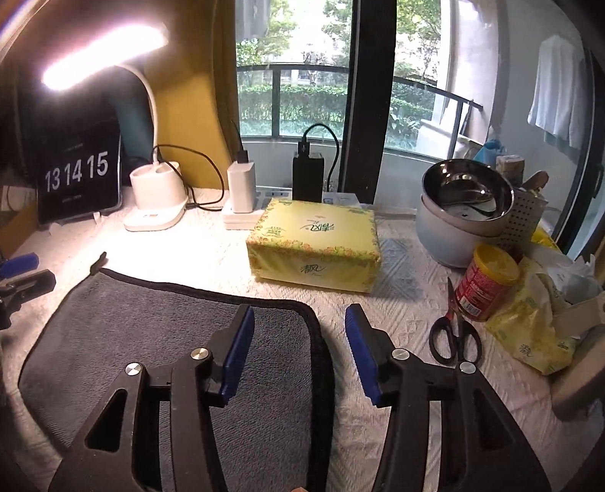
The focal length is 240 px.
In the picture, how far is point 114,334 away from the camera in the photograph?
0.151 m

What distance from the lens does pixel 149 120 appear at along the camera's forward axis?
0.954 ft

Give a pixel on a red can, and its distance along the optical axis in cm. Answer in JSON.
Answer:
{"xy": [485, 280], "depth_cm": 16.8}

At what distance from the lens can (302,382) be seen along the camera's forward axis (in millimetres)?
145

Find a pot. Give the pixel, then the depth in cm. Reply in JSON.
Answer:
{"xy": [462, 204], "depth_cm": 22.8}

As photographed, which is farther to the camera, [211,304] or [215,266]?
[215,266]

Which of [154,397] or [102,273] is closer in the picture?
[154,397]

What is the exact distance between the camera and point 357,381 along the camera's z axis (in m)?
0.152

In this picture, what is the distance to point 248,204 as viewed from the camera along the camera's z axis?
28.9cm

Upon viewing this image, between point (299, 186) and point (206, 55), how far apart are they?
21.8cm

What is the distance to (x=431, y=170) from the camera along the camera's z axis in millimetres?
255

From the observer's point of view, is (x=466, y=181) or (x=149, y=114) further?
(x=149, y=114)

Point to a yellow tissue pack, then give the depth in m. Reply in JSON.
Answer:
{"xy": [313, 242], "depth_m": 0.205}

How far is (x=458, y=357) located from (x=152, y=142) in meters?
0.512

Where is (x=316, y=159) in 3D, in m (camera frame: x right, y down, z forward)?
(0.017, -0.104, 0.268)

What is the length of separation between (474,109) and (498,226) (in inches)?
85.69

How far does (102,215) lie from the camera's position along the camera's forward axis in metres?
0.315

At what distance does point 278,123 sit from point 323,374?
163.7 centimetres

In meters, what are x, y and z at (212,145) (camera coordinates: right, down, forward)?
(-0.128, -0.144, 0.299)

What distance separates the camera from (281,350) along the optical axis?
0.165 meters
